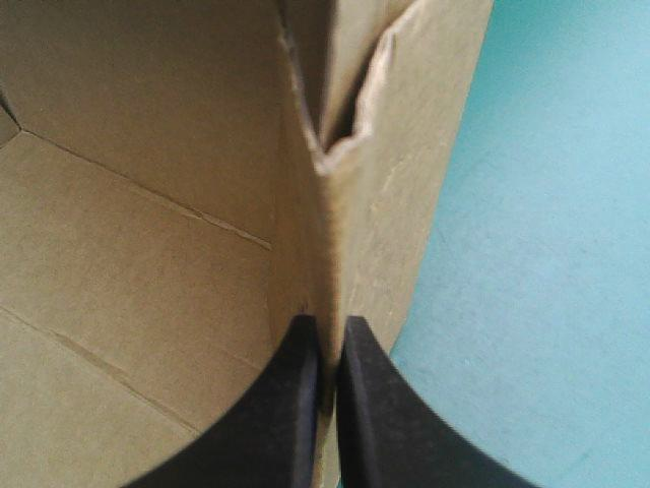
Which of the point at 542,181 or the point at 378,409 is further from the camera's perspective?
the point at 542,181

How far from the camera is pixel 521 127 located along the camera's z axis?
32.1cm

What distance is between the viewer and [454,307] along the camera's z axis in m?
0.276

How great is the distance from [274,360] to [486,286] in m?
0.210

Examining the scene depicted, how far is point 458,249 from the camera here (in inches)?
11.41

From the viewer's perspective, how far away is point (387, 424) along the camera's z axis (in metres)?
0.075

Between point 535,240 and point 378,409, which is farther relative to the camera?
point 535,240

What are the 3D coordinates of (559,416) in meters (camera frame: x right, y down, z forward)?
(0.117, 0.097, 0.252)

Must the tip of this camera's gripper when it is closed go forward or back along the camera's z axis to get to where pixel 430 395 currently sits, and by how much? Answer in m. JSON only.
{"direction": "forward", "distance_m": 0.137}

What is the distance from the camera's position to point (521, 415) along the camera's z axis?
0.253 meters

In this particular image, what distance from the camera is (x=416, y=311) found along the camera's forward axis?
276 mm

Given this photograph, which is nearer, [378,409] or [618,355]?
[378,409]

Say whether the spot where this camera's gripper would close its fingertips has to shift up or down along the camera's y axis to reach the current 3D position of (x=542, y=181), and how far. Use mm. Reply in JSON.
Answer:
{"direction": "up", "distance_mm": 56}

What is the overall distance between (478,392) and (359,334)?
179 millimetres

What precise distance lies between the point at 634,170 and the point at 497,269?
0.107 metres

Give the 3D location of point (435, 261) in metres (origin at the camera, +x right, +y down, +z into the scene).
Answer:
(0.064, 0.024, 0.288)

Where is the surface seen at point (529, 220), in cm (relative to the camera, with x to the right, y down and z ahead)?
(12.0, 0.0, 29.5)

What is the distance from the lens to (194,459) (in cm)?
6.5

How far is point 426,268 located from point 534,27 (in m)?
0.197

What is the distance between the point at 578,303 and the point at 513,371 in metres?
0.053

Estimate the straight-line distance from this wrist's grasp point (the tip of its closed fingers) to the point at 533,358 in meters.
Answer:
0.182

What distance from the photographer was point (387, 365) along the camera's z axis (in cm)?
9.4

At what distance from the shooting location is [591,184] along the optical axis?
0.988ft

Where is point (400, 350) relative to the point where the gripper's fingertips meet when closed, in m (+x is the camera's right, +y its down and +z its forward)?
(0.040, 0.037, 0.146)

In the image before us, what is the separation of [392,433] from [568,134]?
0.295m
